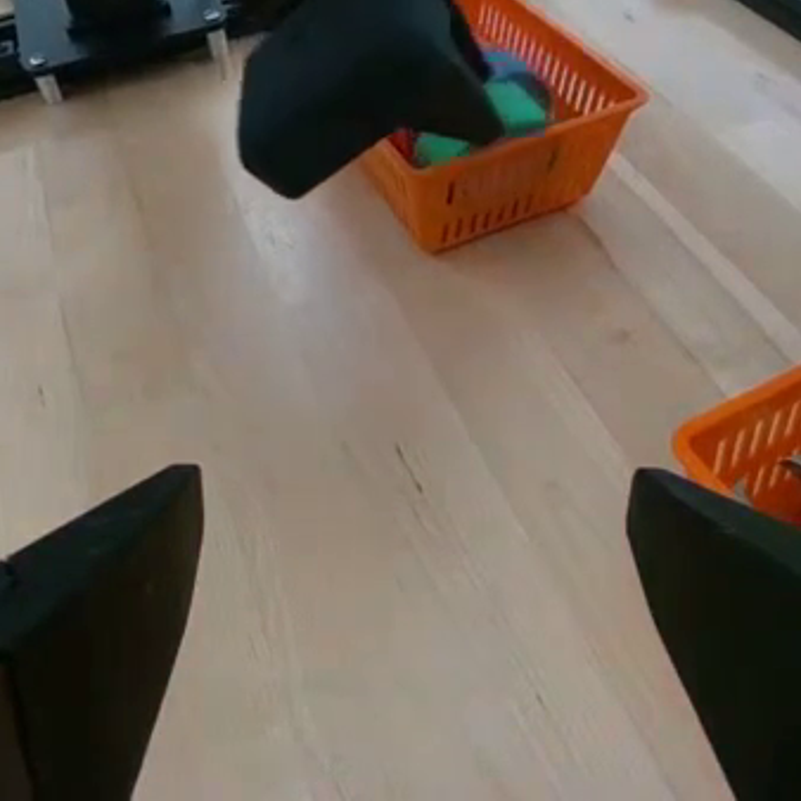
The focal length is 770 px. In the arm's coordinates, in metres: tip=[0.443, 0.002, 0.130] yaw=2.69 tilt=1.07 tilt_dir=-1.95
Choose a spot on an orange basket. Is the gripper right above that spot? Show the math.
Orange basket: at (463, 197)
Where the gripper would land: (446, 763)
Error right in the image ≈ 0.022 m
Error up in the image ≈ 0.209 m
Image right, in the arm's axes = (cos(yaw), sin(yaw)) = (cos(2.69), sin(2.69)) = (-0.900, 0.436)
Image up, in the arm's axes = (-sin(yaw), cos(yaw)) = (-0.436, -0.900)
Move = error right · image right + error up · image up = 0.022 · (-0.900, 0.436) + 0.209 · (-0.436, -0.900) = (-0.111, -0.179) m
Goal = tip + move = (0.443, 0.002) + (-0.111, -0.179) = (0.332, -0.177) m
Distance to move = √((-0.111)² + (-0.179)²) = 0.211 m
Lined up (within 0.02 m)? 0.211 ≥ 0.02, so no
